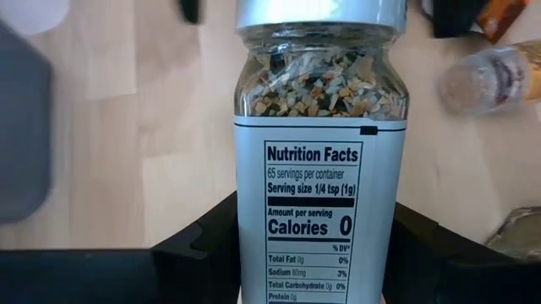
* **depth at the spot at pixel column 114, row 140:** 18.7 centimeters
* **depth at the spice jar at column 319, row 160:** 6.6 centimeters
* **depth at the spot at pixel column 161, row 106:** 19.2 centimeters
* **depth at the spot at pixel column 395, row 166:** 6.7 centimeters
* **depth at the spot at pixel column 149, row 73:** 19.8 centimeters
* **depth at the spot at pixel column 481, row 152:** 18.9 centimeters
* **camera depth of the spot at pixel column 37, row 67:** 17.7 centimeters
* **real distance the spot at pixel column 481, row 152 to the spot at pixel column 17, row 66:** 30.3 centimeters
